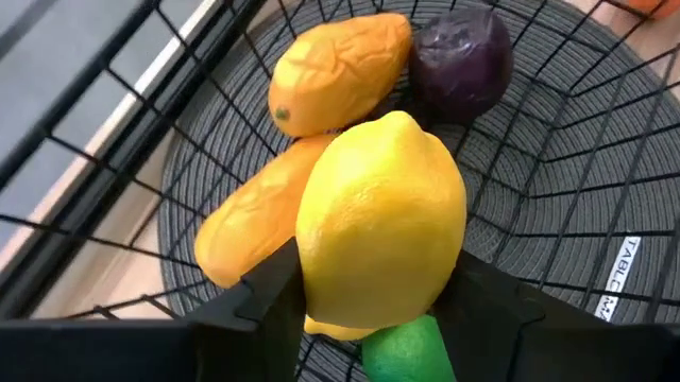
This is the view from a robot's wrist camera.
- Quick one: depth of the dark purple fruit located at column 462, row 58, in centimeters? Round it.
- 19 centimeters
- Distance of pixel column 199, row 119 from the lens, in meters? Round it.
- 0.24 meters
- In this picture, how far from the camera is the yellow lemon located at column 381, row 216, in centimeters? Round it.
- 7 centimeters
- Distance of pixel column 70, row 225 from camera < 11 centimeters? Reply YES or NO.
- NO
